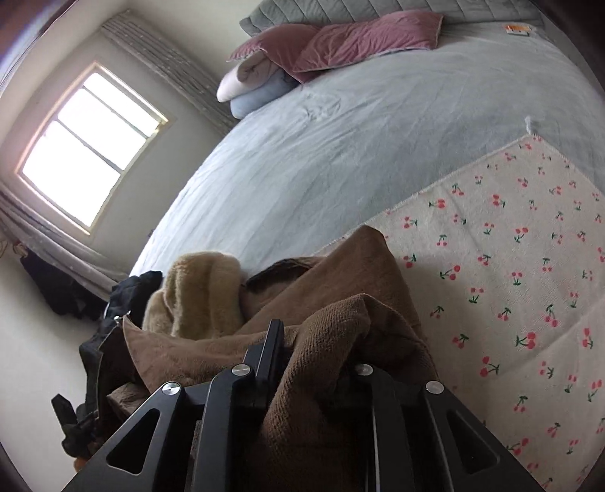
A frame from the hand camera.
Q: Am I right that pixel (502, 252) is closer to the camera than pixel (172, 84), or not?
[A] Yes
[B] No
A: A
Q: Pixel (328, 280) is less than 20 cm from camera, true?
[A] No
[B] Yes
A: B
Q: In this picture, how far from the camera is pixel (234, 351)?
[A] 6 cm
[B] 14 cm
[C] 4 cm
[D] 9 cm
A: B
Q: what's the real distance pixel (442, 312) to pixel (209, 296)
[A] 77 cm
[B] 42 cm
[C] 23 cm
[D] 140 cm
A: C
